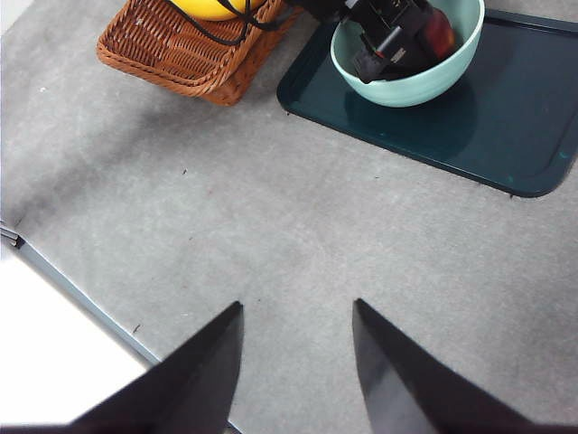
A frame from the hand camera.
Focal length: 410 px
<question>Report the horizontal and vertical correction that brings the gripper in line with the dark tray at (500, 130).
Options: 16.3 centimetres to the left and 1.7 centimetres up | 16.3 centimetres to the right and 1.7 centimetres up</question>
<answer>16.3 centimetres to the right and 1.7 centimetres up</answer>
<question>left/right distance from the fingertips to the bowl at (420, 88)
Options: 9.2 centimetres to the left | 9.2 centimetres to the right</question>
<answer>9.2 centimetres to the right</answer>
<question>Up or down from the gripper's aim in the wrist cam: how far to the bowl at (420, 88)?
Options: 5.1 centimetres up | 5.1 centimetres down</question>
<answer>5.1 centimetres up</answer>
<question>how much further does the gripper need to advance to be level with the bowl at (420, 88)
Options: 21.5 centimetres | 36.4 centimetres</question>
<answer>21.5 centimetres</answer>
